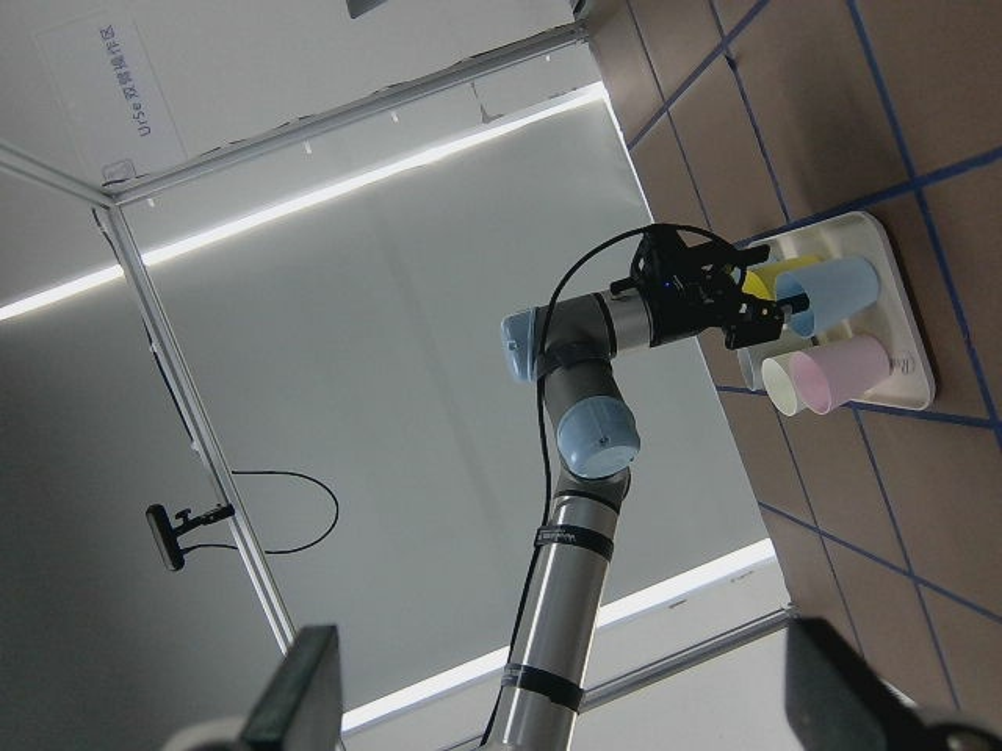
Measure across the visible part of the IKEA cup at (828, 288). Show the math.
Physical span ≈ 6.1 cm
Opposite edges: (817, 265), (842, 317)
Span in the image = sqrt((842 - 817)^2 + (317 - 265)^2) = 58 px
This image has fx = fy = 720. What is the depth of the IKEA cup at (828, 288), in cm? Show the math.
Depth = focal length * physical span / span in the image = 720 * 6.1 / 58 = 75.7 cm
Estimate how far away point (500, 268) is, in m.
2.554
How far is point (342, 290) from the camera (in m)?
2.524
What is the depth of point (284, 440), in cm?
252.5
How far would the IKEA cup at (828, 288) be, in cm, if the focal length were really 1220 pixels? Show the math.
Depth = focal length * physical span / span in the image = 1220 * 6.1 / 58 = 128.3 cm
